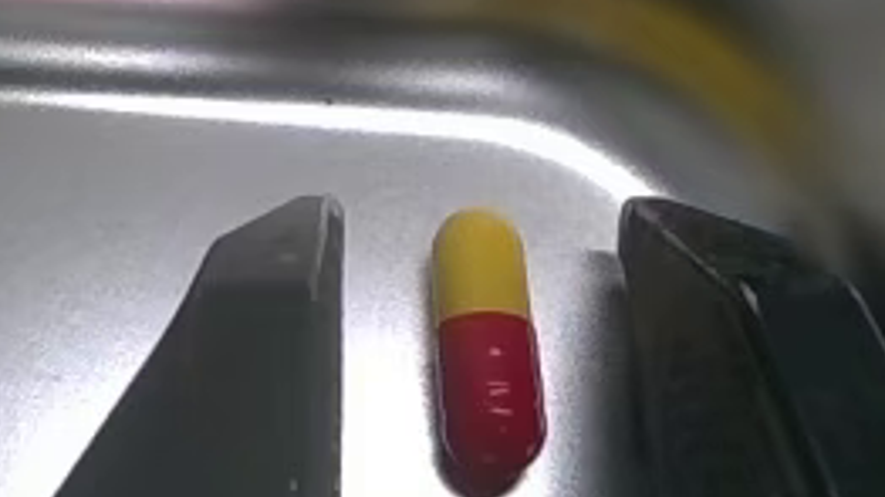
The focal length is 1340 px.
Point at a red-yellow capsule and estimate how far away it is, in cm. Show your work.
Location: (481, 282)
Edges: (482, 210), (496, 490)
Apparent span = sqrt((496 - 482)^2 + (490 - 210)^2) = 280 px
Actual span ≈ 2.2 cm
Distance from the camera = focal length * actual span / apparent span = 1340 * 2.2 / 280 = 10.5 cm
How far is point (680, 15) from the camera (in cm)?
10.9
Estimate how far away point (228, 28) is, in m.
0.114
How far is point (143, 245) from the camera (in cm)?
10.6
